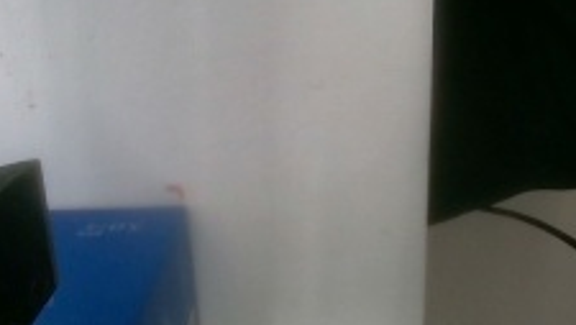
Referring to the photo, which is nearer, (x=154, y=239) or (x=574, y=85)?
(x=154, y=239)

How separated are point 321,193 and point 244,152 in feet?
0.166

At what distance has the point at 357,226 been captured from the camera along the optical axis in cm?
33.2

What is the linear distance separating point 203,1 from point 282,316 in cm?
19.6

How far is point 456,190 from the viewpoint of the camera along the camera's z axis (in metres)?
0.451

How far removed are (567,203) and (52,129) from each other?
103.9cm

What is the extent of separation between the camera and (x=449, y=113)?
1.413ft

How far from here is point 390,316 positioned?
1.156 feet

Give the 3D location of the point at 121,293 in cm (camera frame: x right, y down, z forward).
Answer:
(-7.3, 5.7, 23.9)

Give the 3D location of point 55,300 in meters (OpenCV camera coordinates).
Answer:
(-0.100, 0.059, 0.234)

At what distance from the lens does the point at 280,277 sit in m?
0.343

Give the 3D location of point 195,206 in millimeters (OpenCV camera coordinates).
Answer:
(-55, 26, 327)

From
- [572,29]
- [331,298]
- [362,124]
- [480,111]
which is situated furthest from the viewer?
[480,111]

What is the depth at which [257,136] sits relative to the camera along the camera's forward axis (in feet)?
1.029

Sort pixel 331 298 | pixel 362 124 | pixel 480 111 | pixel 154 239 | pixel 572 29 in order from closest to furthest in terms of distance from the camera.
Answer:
pixel 154 239
pixel 362 124
pixel 331 298
pixel 572 29
pixel 480 111

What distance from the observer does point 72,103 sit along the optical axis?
0.307m

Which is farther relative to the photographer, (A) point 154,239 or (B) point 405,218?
(B) point 405,218

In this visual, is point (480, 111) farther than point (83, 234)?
Yes

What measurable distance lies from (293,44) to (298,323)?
6.88 inches

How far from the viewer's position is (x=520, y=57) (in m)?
0.404

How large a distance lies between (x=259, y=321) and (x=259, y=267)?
0.038 metres

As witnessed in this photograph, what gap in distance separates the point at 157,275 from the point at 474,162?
277 mm

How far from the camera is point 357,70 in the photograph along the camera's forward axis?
0.991ft
